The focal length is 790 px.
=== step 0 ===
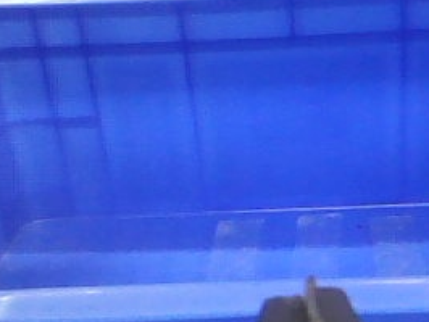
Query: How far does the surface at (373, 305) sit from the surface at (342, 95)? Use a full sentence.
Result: The distance from the surface at (342, 95) to the surface at (373, 305) is 317 mm.
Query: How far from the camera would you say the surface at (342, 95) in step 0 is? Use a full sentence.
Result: In camera coordinates, the surface at (342, 95) in step 0 has a depth of 510 mm.
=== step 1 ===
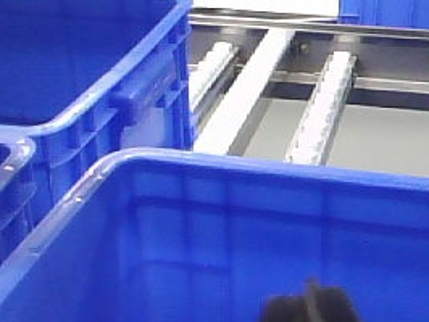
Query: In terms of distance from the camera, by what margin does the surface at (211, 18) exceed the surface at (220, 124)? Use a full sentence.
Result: Taking the surface at (220, 124) as the reference, the surface at (211, 18) is farther away by 292 mm.
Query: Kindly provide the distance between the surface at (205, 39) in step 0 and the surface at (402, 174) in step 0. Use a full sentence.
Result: Going straight from the surface at (205, 39) in step 0 to the surface at (402, 174) in step 0 covers 161 mm.
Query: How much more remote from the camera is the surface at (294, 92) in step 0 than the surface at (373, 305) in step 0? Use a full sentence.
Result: The extra depth of the surface at (294, 92) in step 0 over the surface at (373, 305) in step 0 is 306 mm.
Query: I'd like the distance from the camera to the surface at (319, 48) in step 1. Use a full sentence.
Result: The surface at (319, 48) in step 1 is at a depth of 1147 mm.
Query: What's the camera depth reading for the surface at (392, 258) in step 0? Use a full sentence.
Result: The photo places the surface at (392, 258) in step 0 at a depth of 492 mm.
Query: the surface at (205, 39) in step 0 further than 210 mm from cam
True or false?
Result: true
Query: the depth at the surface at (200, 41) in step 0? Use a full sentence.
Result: The camera is separated from the surface at (200, 41) in step 0 by 504 mm.
